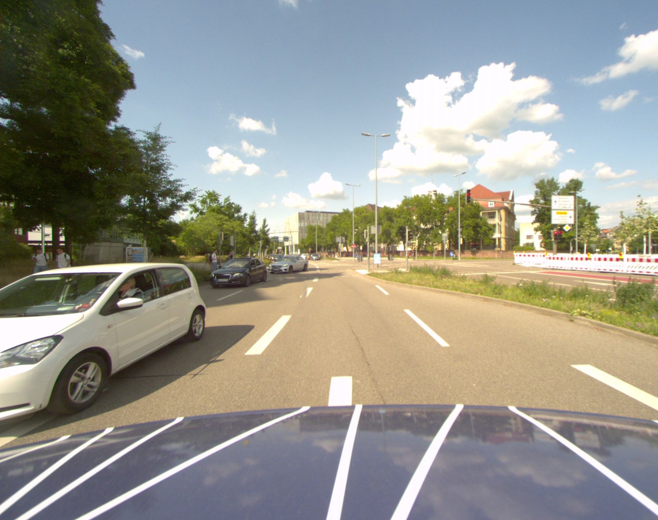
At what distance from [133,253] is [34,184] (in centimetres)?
1396

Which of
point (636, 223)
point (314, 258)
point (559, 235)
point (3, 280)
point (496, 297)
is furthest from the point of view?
point (559, 235)

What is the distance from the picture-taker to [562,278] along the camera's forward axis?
50.0 feet

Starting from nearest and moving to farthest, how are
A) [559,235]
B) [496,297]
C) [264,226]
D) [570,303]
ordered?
[570,303] < [496,297] < [264,226] < [559,235]

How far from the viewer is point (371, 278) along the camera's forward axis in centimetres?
1684

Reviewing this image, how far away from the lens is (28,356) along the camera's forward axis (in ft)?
10.1

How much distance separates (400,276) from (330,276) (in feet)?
20.5

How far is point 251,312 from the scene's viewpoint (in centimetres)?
912

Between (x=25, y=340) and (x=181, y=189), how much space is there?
41.4 ft

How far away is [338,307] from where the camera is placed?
9.15 meters

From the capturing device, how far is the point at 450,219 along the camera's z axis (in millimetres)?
75292

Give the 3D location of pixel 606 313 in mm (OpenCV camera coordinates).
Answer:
(6365, 1214, 6186)

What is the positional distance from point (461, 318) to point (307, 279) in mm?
13485

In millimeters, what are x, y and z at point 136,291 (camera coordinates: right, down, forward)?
(-2831, 467, 4792)

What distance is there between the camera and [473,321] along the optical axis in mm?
6492

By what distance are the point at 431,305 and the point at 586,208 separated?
3490 inches

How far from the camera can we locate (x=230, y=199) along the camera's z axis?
69.9 meters

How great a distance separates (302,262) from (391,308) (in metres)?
18.0

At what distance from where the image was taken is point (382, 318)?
7358mm

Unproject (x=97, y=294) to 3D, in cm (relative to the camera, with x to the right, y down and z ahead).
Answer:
(-357, 53, 510)

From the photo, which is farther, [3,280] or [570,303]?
[3,280]

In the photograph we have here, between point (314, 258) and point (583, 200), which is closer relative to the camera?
point (314, 258)

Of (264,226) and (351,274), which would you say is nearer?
(351,274)
